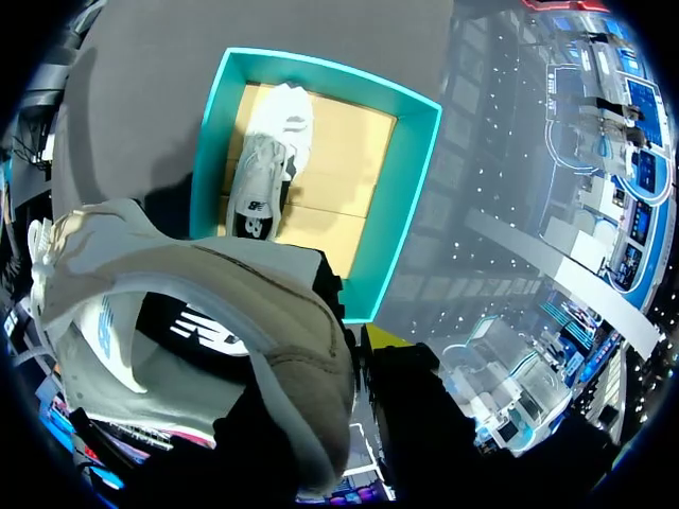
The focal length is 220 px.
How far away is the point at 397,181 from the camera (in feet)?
1.158

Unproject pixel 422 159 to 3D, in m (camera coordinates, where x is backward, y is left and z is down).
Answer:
(-0.293, -0.112, -0.122)

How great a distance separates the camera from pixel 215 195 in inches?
12.62

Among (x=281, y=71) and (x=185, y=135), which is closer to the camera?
(x=281, y=71)

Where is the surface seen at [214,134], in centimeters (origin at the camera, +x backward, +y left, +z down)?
(-23.6, 17.2, -14.7)

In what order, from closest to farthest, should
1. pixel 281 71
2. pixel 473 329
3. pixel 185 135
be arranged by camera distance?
pixel 281 71 < pixel 185 135 < pixel 473 329

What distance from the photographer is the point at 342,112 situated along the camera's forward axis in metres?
0.350

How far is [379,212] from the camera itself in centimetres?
40.0

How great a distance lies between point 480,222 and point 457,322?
390 millimetres

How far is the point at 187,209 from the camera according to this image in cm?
34.6

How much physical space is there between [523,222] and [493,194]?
236 millimetres

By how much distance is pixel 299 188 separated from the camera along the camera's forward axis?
38.7 centimetres

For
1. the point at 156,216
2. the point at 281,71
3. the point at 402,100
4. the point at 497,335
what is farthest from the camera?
the point at 497,335

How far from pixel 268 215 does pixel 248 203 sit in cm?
3.4

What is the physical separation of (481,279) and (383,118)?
586 millimetres

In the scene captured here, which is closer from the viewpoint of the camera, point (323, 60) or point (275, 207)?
point (323, 60)

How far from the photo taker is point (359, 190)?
1.369ft

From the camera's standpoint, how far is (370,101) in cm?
31.4

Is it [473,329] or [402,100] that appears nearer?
[402,100]

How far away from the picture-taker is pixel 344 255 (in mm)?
466

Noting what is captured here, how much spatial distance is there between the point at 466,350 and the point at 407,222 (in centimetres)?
86.3

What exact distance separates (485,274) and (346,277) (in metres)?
0.489

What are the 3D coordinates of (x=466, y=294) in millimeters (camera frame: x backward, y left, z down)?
(-651, -400, 163)
